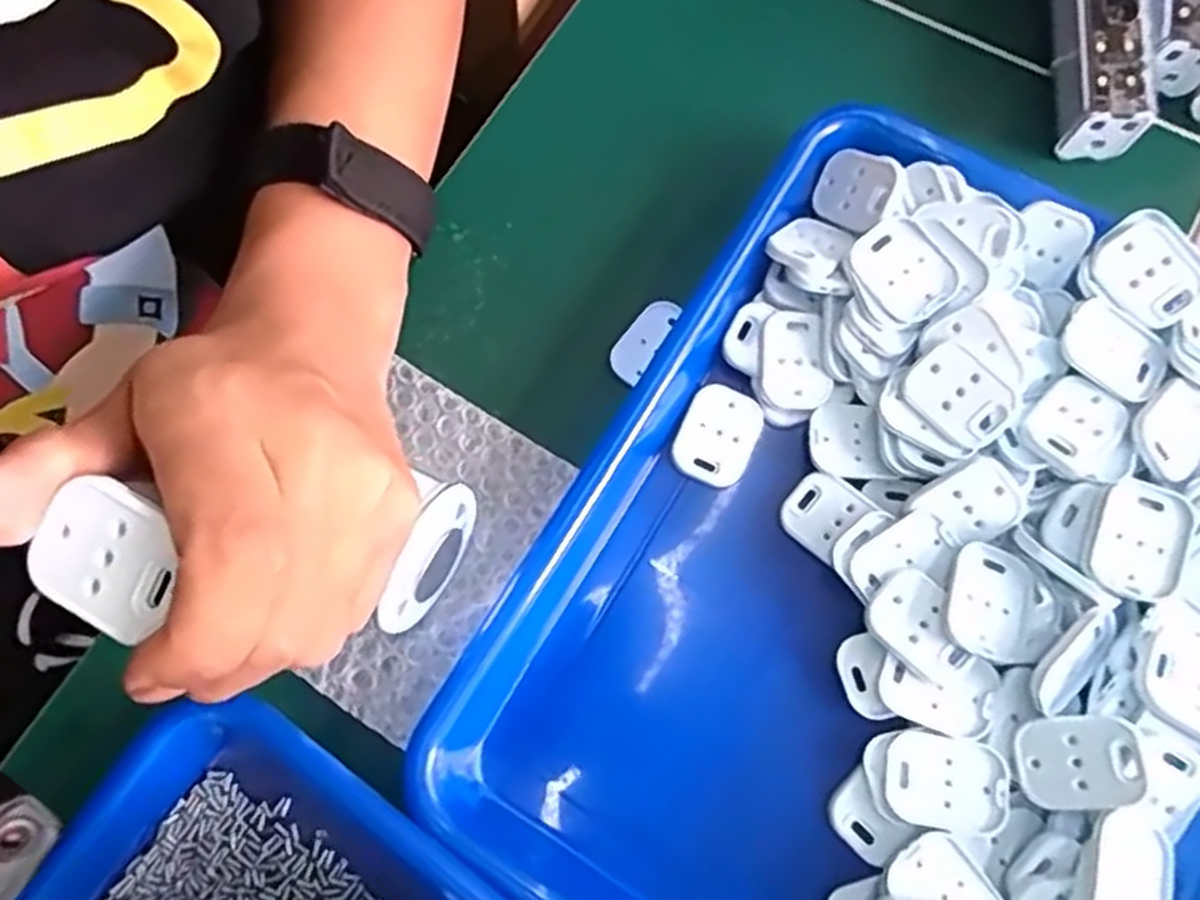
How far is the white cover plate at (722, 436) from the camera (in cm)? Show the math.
Opposite edges: (737, 390), (698, 481)
True size ≈ 4.0 cm
Apparent size = √((737 − 698)² + (481 − 390)²) = 99 px
Focal length ≈ 840 px
Depth = focal length × true size / apparent size = 840 × 4.0 / 99 = 33.9 cm
